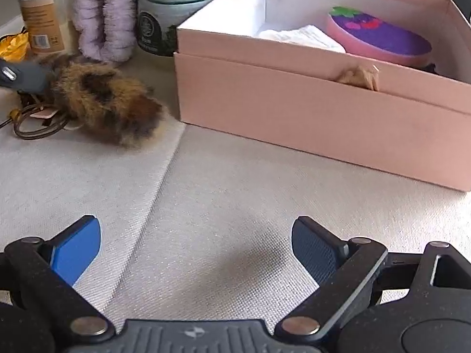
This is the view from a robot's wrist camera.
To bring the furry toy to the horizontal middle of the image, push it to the right.
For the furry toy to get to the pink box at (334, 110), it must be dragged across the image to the right.
